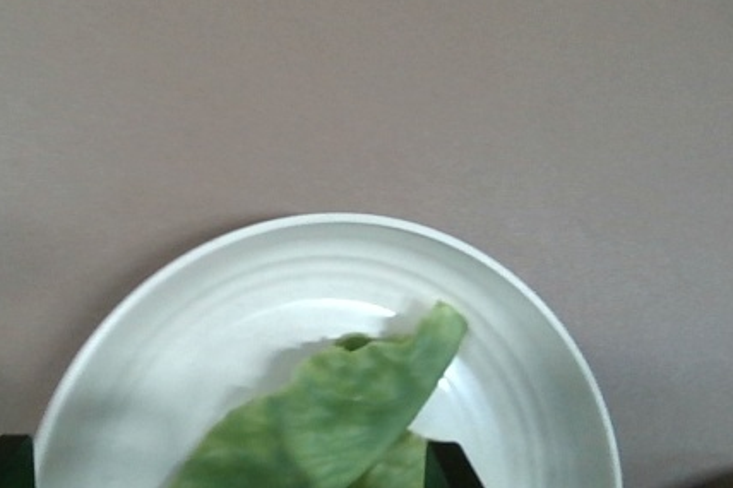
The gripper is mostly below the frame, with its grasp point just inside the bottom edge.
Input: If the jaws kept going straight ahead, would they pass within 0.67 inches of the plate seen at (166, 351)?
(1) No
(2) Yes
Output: 1
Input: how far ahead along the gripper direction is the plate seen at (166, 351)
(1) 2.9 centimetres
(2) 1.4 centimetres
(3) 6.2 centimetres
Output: 3
